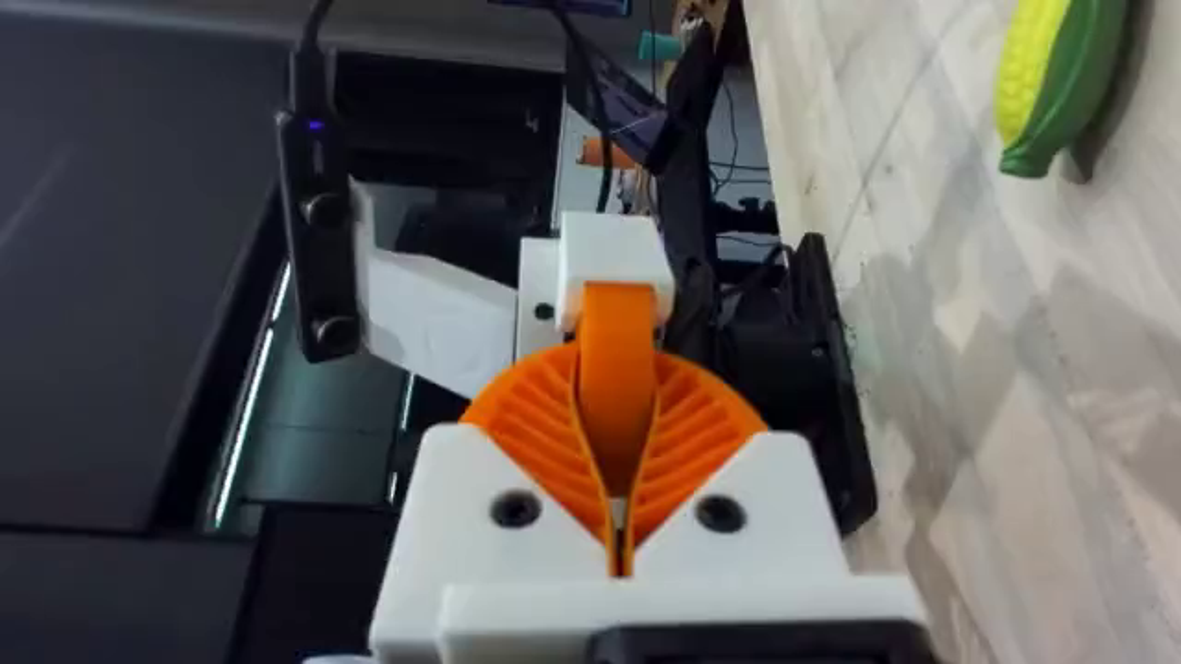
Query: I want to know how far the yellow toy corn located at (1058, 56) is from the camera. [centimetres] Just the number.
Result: 21.1
